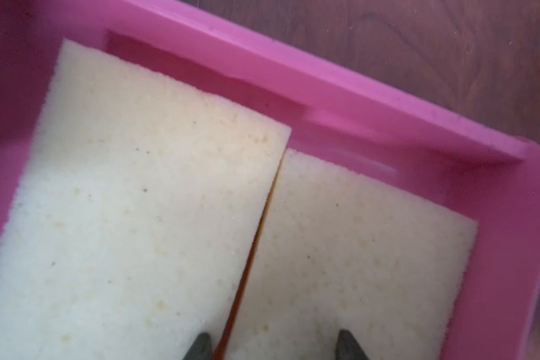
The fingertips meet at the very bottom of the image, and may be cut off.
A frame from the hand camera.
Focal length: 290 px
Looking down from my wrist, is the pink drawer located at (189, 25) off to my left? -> Yes
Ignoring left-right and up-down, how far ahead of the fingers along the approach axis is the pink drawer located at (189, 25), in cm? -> 2.5
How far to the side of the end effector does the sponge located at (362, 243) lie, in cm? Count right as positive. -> 2.7
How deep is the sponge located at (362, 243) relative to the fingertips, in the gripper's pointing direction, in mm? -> 15
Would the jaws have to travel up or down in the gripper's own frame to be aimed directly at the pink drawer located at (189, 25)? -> up
